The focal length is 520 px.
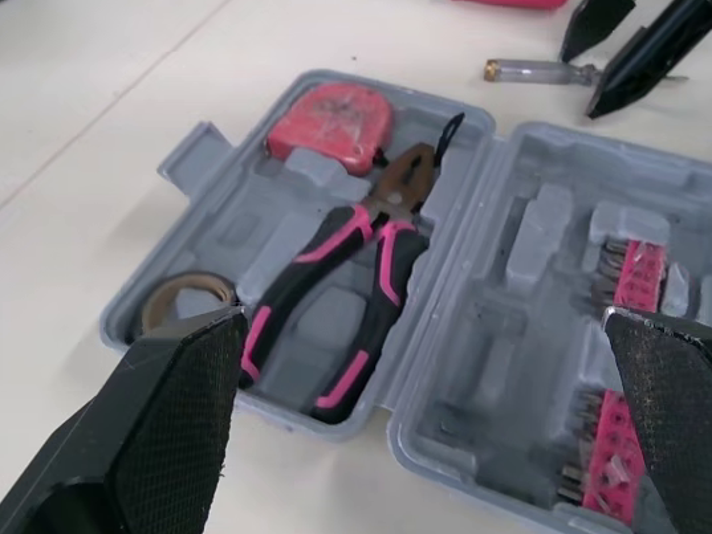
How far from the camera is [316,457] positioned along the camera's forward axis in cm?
19.4

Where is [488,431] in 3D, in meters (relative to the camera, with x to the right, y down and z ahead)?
(0.050, 0.062, 0.194)

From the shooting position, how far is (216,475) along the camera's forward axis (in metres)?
0.083

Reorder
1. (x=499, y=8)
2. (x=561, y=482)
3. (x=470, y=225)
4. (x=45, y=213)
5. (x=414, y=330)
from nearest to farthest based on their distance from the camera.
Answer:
(x=561, y=482)
(x=414, y=330)
(x=470, y=225)
(x=45, y=213)
(x=499, y=8)

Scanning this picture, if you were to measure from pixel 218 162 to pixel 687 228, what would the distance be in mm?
234

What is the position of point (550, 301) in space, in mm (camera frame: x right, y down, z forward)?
(85, 15, 224)

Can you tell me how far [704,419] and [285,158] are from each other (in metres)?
0.244

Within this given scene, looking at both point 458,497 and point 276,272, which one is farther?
point 276,272

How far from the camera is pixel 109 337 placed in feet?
0.697

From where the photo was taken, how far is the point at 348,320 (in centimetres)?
22.3

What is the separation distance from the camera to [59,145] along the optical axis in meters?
0.313

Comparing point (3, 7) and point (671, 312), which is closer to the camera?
point (671, 312)

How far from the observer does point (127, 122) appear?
0.320 meters

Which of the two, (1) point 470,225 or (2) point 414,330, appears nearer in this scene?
(2) point 414,330

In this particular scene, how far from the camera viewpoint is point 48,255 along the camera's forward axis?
0.261 meters

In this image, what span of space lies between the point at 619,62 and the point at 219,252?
0.236 metres

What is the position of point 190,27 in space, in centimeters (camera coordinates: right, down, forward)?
(-11.9, -17.2, 38.5)

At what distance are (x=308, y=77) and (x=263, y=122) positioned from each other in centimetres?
4.4

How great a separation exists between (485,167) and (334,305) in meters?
0.106

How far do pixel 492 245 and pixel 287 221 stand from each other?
9.7cm

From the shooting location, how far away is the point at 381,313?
0.716 ft

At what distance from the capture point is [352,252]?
24.3cm

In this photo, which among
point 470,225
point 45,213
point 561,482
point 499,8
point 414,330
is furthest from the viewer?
point 499,8
